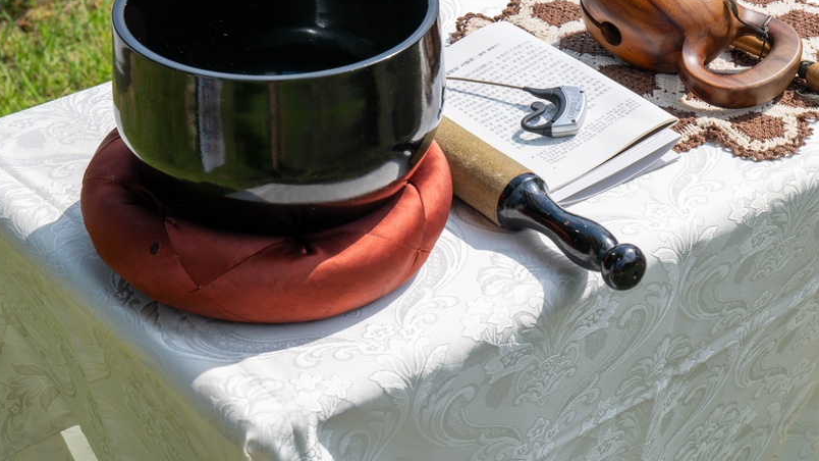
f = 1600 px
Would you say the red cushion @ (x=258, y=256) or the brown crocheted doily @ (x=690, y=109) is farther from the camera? The brown crocheted doily.
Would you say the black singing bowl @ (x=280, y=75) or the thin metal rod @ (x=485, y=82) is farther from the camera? The thin metal rod.
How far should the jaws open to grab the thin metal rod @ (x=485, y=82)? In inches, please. ~0.1 inches.
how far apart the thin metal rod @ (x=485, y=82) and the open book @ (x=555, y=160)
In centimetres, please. ~12.1 centimetres.
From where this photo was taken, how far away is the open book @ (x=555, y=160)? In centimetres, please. ~127.4 centimetres.
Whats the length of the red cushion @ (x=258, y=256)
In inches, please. ~9.1 inches.
